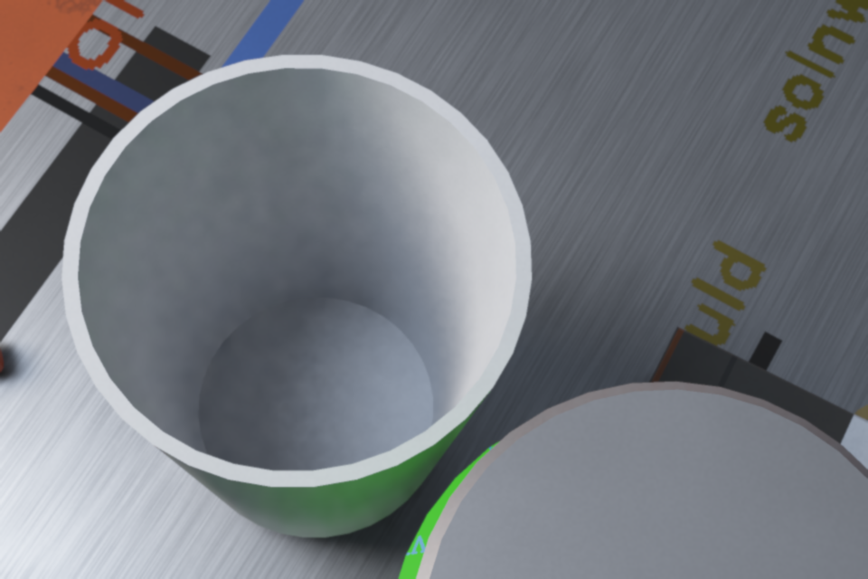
Query: How much jaw opening does the cup seen at 298,284 require?
Result: 9.0 cm
